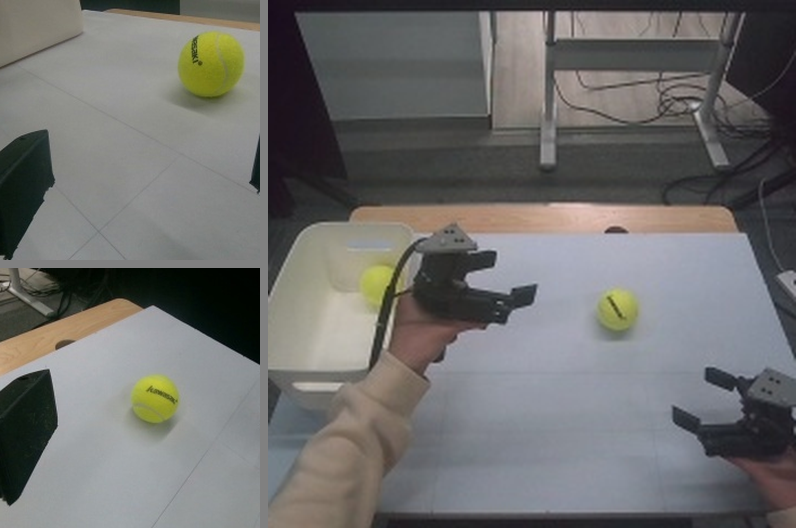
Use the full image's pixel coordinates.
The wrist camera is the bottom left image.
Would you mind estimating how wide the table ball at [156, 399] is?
64 mm
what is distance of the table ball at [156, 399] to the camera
316 mm
